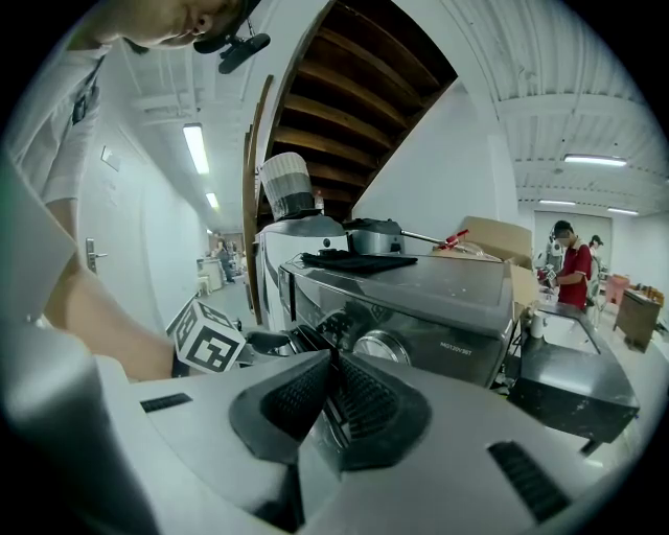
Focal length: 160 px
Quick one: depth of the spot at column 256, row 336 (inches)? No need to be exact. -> Approx. 10 in.
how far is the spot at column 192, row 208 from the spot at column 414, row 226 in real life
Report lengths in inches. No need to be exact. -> Approx. 178 in.
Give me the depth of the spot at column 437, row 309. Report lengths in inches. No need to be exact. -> Approx. 5 in.
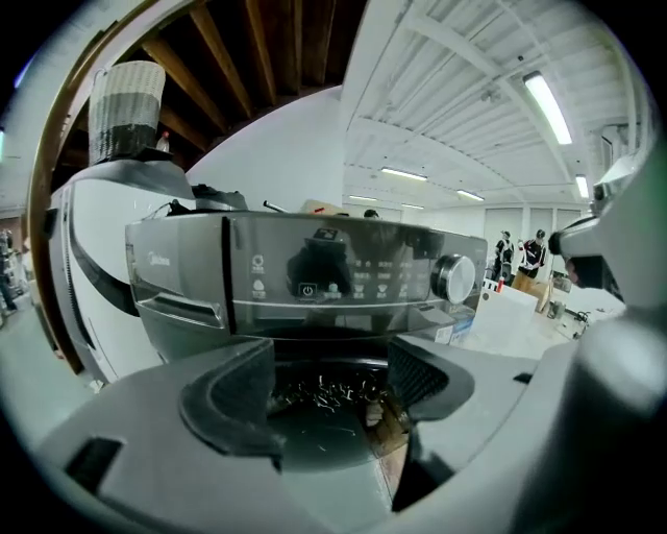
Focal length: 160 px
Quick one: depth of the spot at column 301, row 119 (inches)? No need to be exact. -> Approx. 51 in.
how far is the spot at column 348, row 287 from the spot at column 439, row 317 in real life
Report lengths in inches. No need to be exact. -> Approx. 6 in.
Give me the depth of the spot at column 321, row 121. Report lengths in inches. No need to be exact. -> Approx. 54 in.
